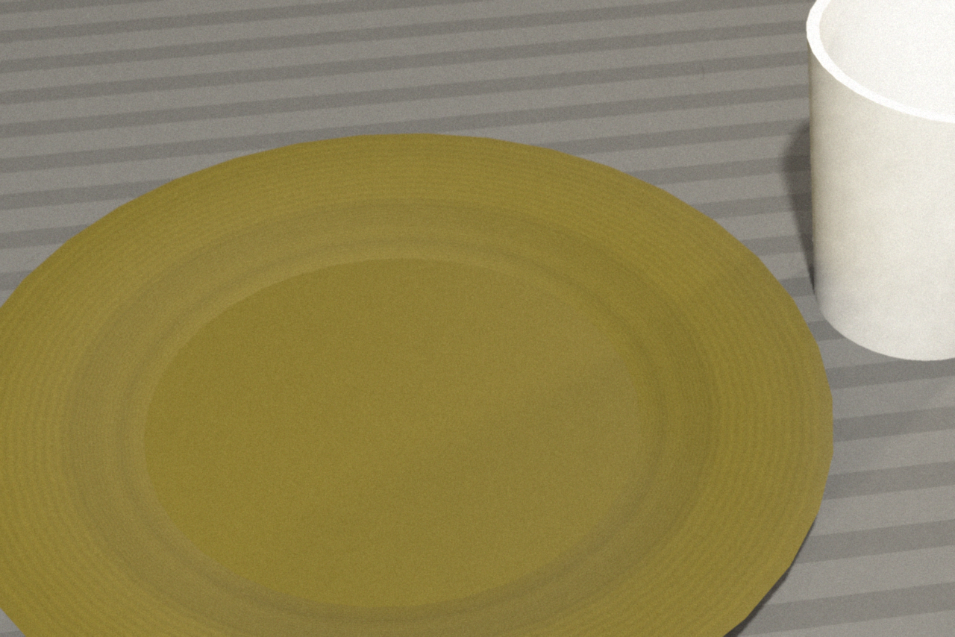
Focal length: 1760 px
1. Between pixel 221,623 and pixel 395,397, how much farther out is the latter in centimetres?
About 6.3 cm
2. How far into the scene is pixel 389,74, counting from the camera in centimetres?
About 57.8 cm
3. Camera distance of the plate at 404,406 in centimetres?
About 45.3 cm
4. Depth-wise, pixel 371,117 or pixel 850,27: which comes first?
Pixel 850,27
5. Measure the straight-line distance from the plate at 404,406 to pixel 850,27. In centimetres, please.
About 15.3 cm
